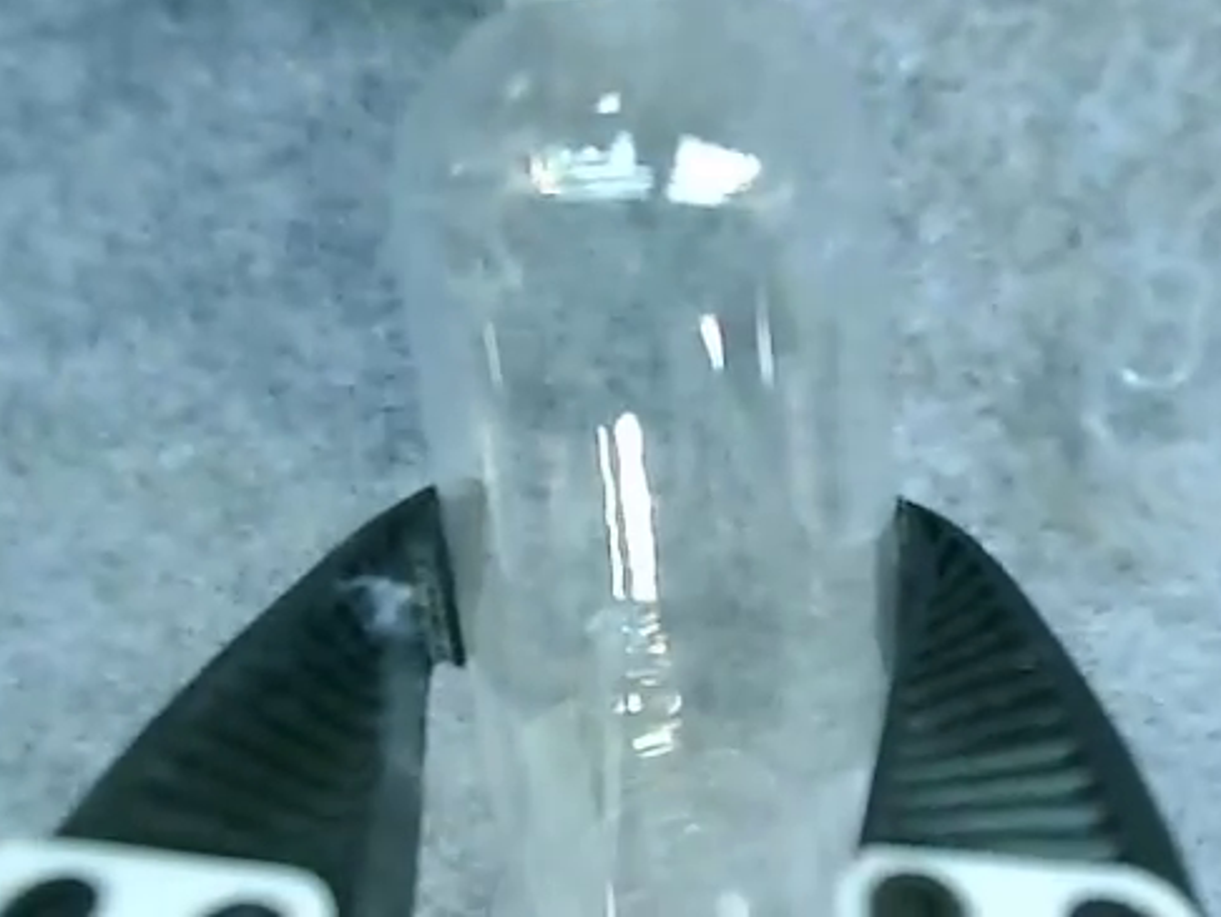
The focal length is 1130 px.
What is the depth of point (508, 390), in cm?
11.7
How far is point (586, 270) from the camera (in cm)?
11.1
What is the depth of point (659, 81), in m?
0.105
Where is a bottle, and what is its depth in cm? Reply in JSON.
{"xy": [641, 187], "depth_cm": 10.8}
